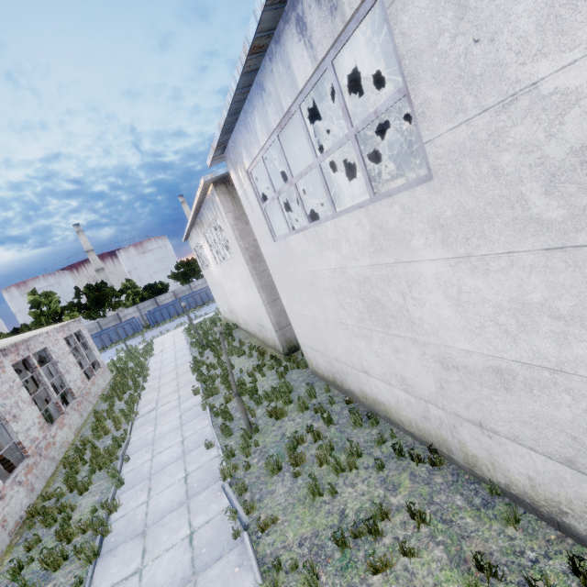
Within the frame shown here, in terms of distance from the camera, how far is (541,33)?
7.09 ft

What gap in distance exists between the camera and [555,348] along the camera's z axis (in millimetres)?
2998

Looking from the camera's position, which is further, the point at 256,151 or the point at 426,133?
the point at 256,151

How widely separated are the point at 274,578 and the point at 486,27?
7036 mm

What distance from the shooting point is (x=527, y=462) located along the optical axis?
3.91 m

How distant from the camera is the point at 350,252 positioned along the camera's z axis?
17.8ft

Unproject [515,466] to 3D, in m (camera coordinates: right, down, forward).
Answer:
(3.11, 2.43, 4.12)

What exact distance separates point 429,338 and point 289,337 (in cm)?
899

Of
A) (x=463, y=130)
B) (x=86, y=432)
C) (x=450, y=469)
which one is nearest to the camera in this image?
(x=463, y=130)

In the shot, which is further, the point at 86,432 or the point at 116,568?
the point at 86,432

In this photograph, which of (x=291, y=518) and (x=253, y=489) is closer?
(x=291, y=518)

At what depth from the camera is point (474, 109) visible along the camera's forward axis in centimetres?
274

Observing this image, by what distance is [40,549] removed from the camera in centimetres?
737

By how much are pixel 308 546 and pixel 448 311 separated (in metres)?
4.56

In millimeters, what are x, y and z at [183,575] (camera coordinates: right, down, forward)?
(-1987, 5112, 5320)

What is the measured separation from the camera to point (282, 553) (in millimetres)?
5023

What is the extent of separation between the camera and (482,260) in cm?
328

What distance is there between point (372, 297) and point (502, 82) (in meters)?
3.48

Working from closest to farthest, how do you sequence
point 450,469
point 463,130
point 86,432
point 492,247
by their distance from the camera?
1. point 463,130
2. point 492,247
3. point 450,469
4. point 86,432

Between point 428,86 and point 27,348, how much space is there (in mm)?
17624

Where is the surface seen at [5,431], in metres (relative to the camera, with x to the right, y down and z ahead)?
(-9.89, 4.75, 10.09)

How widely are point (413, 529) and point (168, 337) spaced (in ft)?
94.3

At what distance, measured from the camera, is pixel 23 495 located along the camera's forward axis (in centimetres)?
931
